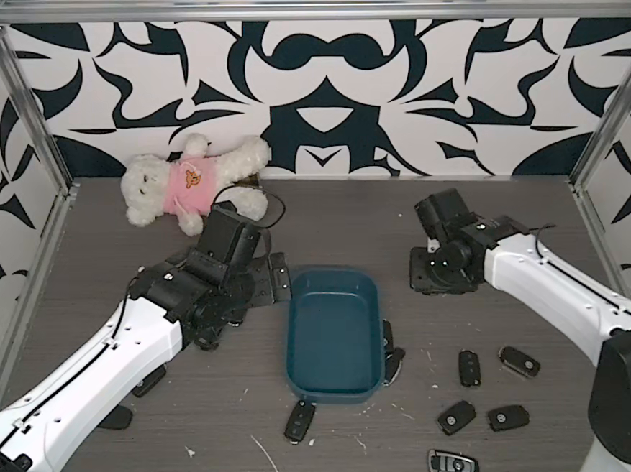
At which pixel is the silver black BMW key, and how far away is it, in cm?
(442, 463), 83.0 cm
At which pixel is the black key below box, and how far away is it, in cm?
(302, 414), 87.9 cm
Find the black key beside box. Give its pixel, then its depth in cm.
(393, 355), 95.0 cm
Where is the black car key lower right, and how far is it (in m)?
(498, 418), 0.874 m
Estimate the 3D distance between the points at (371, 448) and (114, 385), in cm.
51.5
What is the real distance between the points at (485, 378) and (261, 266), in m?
0.470
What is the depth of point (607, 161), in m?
1.186
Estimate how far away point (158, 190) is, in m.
1.089
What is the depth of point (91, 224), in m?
1.136
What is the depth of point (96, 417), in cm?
47.0
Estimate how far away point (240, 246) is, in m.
0.614
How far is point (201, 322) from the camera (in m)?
0.561
